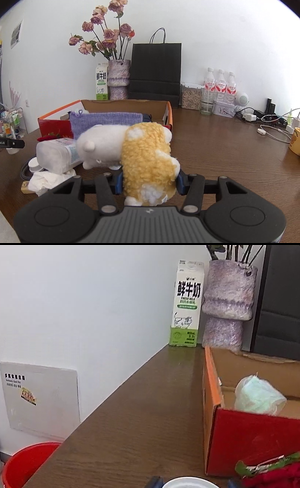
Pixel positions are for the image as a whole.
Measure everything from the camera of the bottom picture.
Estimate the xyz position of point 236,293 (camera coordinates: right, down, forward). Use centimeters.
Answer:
(20.2, -18.5, 62.6)

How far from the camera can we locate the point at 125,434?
0.990 feet

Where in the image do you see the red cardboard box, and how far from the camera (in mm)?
(271,442), 207 mm

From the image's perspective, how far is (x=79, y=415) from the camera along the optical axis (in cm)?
102.1

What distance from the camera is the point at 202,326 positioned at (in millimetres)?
725

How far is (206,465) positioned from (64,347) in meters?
0.83

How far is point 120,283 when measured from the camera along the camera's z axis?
84.0cm

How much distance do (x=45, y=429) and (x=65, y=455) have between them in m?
0.93

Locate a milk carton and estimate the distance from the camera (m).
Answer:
(186, 307), 0.699 m

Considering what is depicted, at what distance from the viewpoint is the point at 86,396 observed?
0.99 meters

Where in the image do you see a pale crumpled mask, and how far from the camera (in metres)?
(256,396), 0.300 metres

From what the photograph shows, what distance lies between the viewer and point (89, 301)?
88.8cm

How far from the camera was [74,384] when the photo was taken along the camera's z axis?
0.99m

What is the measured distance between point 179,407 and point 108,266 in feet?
2.06

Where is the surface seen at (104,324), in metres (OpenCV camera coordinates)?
(-0.153, -0.142, 0.892)

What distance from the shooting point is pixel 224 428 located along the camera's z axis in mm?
212

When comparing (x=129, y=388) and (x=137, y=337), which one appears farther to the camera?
(x=137, y=337)

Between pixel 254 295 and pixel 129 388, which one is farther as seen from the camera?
pixel 254 295

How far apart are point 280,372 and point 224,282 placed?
0.31m

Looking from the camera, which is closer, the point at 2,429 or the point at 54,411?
the point at 54,411
